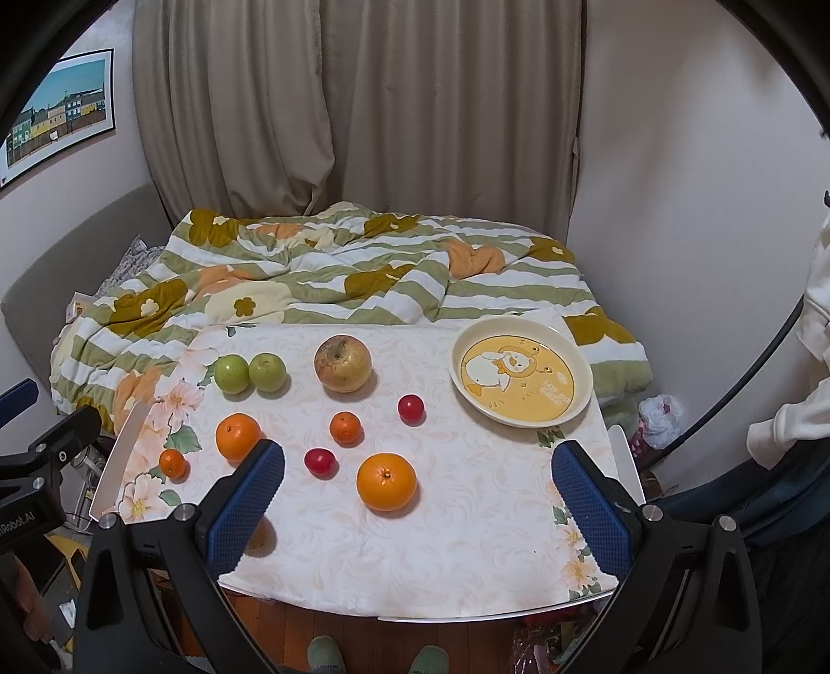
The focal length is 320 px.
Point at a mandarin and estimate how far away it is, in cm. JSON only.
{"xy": [345, 427], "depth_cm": 33.8}
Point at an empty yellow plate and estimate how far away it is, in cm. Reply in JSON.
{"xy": [521, 371], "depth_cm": 42.7}
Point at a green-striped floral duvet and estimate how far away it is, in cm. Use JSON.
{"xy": [332, 275], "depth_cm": 91.9}
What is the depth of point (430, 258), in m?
0.939
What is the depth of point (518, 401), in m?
0.390
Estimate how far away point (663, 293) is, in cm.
71.9
